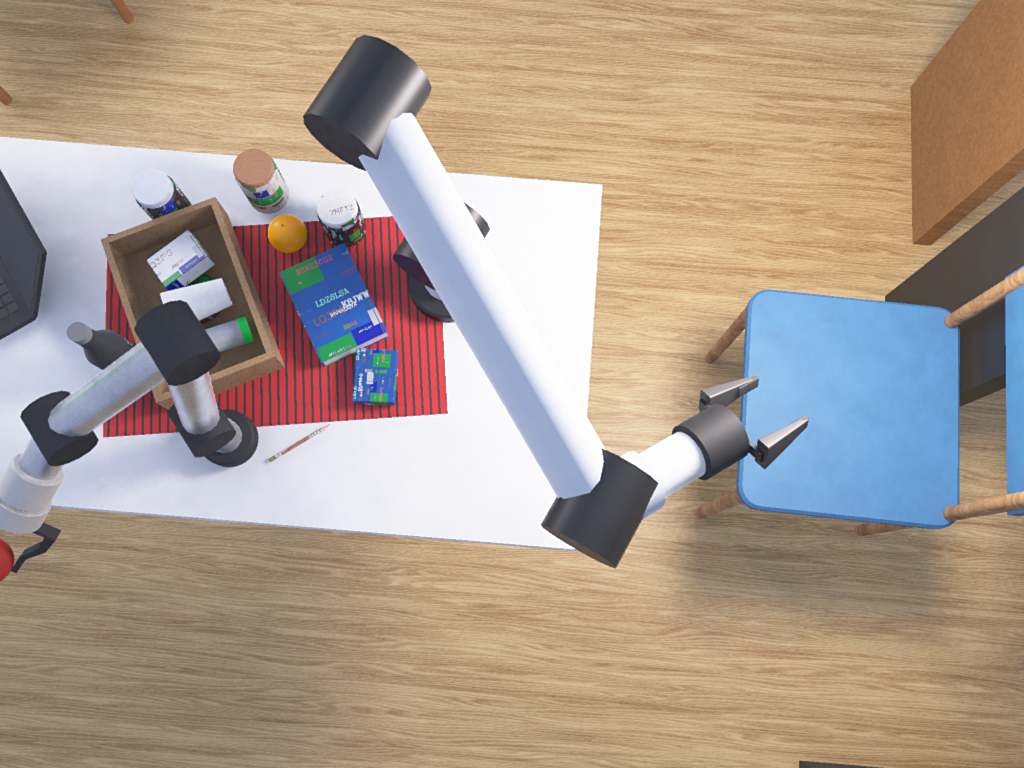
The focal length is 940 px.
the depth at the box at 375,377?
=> 5.1 feet, roughly.
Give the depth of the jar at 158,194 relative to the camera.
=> Around 5.1 feet.
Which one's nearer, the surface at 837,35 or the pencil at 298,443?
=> The pencil at 298,443, it seems.
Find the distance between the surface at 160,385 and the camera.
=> It's 5.0 feet away.
